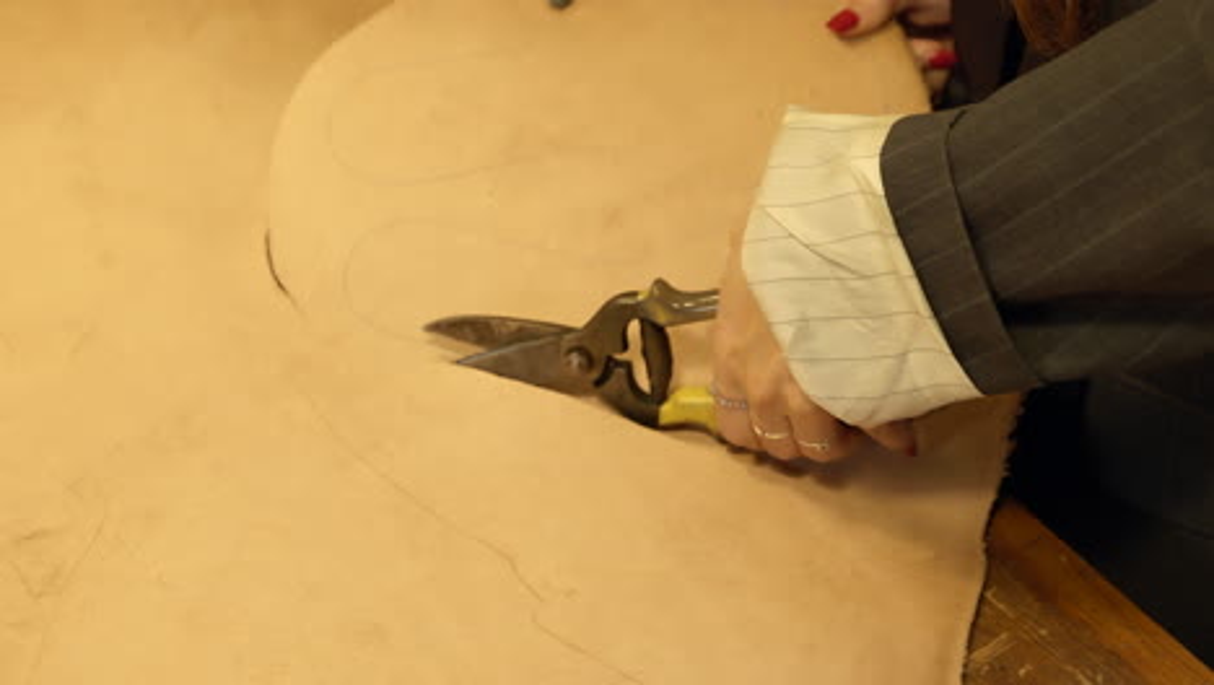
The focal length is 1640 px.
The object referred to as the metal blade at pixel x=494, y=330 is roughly 8 centimeters long.
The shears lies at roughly 81 centimeters from the camera.
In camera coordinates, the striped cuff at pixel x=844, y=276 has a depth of 67 centimeters.
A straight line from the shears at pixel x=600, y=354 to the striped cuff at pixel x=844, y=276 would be 18 centimeters long.
